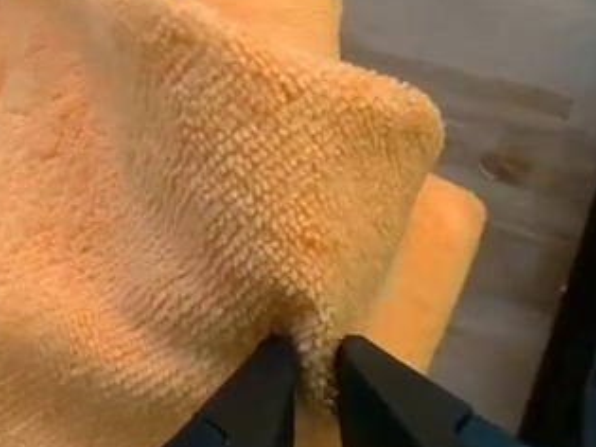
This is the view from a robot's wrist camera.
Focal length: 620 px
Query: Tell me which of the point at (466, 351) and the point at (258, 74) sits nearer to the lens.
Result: The point at (258, 74)
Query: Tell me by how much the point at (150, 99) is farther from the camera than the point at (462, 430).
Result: 39 mm
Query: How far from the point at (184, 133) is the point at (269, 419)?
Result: 55 mm
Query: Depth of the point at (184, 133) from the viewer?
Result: 107 mm
